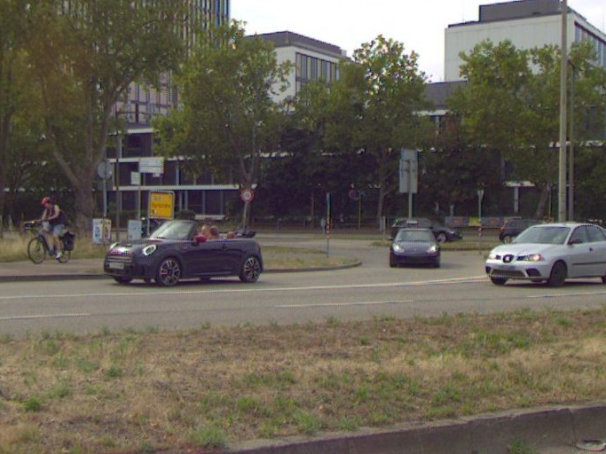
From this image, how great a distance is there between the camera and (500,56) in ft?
205

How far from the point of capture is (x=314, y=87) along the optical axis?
225 feet

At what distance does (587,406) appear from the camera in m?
6.55

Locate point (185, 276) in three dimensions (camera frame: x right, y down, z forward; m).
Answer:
(-2.54, 1.01, 18.66)

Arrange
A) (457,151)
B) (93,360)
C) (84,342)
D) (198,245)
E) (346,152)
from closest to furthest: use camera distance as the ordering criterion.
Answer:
(93,360) < (84,342) < (198,245) < (457,151) < (346,152)

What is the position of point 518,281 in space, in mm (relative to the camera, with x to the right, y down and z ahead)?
(4394, 1073, 18429)

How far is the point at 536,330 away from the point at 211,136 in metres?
65.7

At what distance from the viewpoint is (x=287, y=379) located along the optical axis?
6224 millimetres

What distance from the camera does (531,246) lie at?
2033 centimetres

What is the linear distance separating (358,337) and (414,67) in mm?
61216

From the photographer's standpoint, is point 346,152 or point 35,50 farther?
point 346,152

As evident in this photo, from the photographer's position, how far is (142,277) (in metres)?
17.9

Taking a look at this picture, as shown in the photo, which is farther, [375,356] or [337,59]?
[337,59]

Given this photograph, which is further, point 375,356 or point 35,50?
point 35,50

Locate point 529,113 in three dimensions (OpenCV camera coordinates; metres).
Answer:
(15.20, -7.42, 60.91)

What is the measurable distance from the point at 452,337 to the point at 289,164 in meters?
64.0

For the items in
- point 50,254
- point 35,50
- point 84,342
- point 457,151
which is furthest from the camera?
point 457,151

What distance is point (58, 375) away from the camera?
19.2ft

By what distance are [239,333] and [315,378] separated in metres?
1.51

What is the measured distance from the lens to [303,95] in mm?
72055

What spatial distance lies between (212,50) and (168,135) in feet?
25.5

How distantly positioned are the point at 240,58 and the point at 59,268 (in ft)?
203

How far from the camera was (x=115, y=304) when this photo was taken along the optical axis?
1142 centimetres
